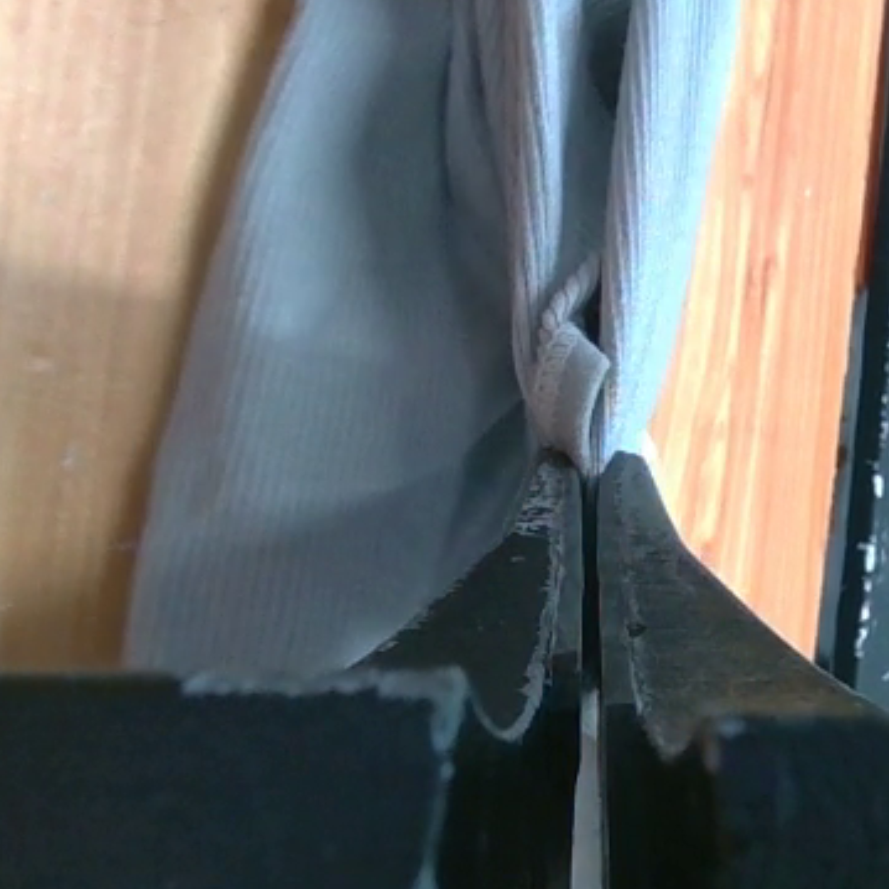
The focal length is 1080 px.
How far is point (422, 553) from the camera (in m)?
0.174
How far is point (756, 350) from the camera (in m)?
0.280
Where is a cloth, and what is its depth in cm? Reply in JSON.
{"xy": [432, 338], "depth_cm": 17.2}
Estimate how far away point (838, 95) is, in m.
0.310
